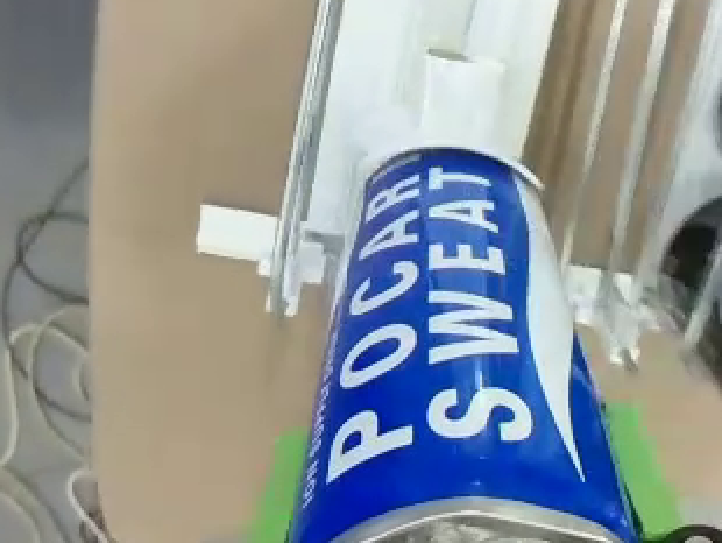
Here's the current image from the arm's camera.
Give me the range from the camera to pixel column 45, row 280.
50.9 inches
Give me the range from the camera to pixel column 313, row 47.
10.2 inches
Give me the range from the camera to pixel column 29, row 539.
58.8 inches
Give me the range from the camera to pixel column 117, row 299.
11.9 inches
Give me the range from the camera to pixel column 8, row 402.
54.3 inches
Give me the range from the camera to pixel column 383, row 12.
9.9 inches
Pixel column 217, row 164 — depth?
11.0 inches
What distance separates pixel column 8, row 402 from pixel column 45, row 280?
10.0 inches
